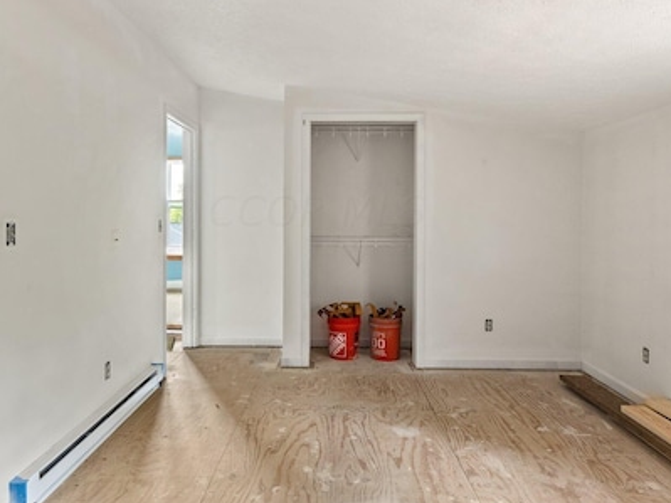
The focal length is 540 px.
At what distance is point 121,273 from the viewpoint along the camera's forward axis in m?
3.31

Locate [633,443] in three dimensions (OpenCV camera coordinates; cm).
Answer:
(163, 104, 313)

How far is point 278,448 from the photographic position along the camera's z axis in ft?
9.79

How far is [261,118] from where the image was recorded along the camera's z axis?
5099 millimetres

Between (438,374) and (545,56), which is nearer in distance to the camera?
(545,56)

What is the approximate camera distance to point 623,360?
3.98m

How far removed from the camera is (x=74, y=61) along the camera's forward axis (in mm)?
2547

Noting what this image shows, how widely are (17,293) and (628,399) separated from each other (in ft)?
12.2

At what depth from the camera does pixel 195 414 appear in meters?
3.47

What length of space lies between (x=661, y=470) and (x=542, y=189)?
2348mm

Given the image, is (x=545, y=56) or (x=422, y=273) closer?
(x=545, y=56)

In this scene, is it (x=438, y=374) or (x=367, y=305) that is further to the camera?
(x=367, y=305)

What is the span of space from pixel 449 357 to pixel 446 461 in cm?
180

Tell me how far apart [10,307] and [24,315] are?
113 millimetres

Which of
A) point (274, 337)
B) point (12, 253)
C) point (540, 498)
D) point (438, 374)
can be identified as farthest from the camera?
point (274, 337)

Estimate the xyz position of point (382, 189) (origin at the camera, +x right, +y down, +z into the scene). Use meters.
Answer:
(0.44, -0.60, 5.18)

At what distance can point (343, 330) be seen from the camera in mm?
4749

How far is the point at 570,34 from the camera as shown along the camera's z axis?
7.77 ft

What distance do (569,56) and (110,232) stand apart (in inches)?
104

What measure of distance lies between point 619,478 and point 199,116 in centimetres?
422

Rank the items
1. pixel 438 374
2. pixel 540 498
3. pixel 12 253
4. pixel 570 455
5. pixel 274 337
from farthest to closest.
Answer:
pixel 274 337 → pixel 438 374 → pixel 570 455 → pixel 540 498 → pixel 12 253

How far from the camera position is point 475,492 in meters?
2.57

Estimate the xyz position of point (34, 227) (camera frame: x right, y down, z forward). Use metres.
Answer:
(-1.29, -0.10, 2.28)
